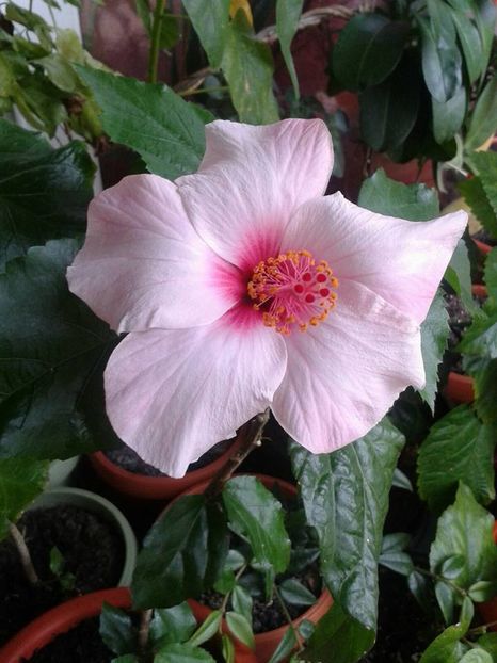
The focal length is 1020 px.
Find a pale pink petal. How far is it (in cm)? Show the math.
Location: (378, 248)
Edge pixels: (290, 223), (444, 270)
Span in pixels = sqrt((444 - 290)^2 + (270 - 223)^2) = 161 px
Physical span: about 5.8 cm
Depth = focal length * physical span / span in pixels = 1020 * 5.8 / 161 = 36.7 cm
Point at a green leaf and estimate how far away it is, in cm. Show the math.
Location: (351, 513)
Edge pixels: (351, 615), (353, 442)
Span in pixels = sqrt((353 - 351)^2 + (615 - 442)^2) = 173 px
Physical span: about 7.2 cm
Depth = focal length * physical span / span in pixels = 1020 * 7.2 / 173 = 42.5 cm
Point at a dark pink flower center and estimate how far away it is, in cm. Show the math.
Location: (292, 291)
Edge pixels: (249, 292), (337, 286)
Span in pixels = sqrt((337 - 249)^2 + (292 - 286)^2) = 88 px
Physical span: about 3.3 cm
Depth = focal length * physical span / span in pixels = 1020 * 3.3 / 88 = 38.2 cm
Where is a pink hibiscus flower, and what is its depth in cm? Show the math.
Location: (254, 295)
Edge pixels: (100, 314), (443, 270)
Span in pixels = sqrt((443 - 100)^2 + (314 - 270)^2) = 346 px
Physical span: about 12.3 cm
Depth = focal length * physical span / span in pixels = 1020 * 12.3 / 346 = 36.3 cm
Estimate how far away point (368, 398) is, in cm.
35.9
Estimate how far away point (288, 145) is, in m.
0.373
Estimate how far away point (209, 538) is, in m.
0.487
